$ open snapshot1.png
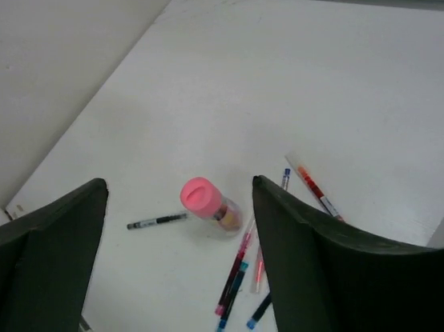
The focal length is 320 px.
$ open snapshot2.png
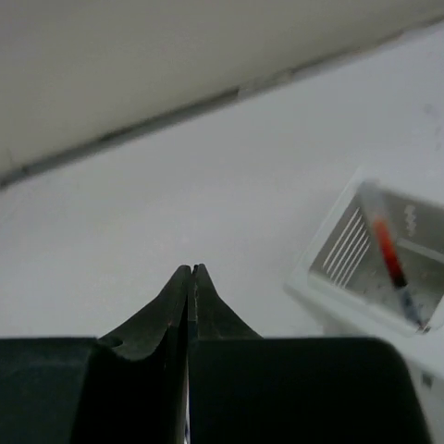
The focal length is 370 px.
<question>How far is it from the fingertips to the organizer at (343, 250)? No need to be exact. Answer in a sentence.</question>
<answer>The organizer at (343, 250) is located 152 mm from the end effector's fingertips.</answer>
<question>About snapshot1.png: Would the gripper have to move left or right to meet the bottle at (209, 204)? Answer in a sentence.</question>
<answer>Relative to the gripper, the bottle at (209, 204) is on the right.</answer>
